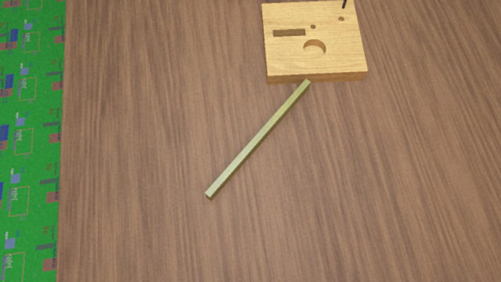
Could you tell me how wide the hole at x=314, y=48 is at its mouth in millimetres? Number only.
38

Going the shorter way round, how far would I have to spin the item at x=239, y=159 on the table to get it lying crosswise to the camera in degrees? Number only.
51

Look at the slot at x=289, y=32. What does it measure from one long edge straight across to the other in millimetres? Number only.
15

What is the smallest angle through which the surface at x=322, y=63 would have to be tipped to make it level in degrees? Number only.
0

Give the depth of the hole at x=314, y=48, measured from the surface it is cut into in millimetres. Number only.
17

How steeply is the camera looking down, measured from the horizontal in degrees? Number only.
67

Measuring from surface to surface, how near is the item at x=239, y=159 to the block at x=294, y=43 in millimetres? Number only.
6

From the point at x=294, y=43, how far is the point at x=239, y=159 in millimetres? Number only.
223

